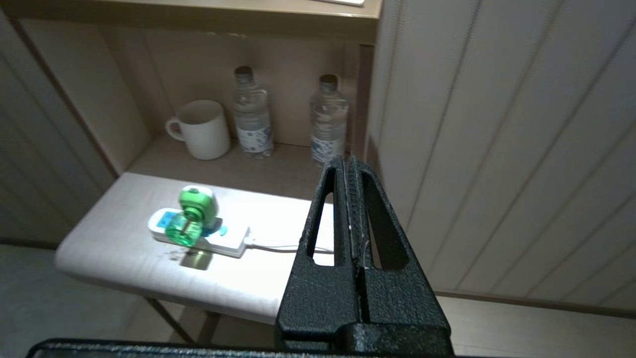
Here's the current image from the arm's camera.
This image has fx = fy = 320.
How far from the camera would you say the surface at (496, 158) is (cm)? The surface at (496, 158) sits about 69.8 centimetres away.
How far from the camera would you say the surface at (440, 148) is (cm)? The surface at (440, 148) sits about 68.6 centimetres away.
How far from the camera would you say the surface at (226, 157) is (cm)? The surface at (226, 157) sits about 68.5 centimetres away.
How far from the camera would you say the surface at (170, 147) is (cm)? The surface at (170, 147) sits about 70.8 centimetres away.
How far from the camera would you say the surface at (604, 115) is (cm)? The surface at (604, 115) sits about 58.8 centimetres away.
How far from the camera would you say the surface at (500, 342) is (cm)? The surface at (500, 342) sits about 113.5 centimetres away.
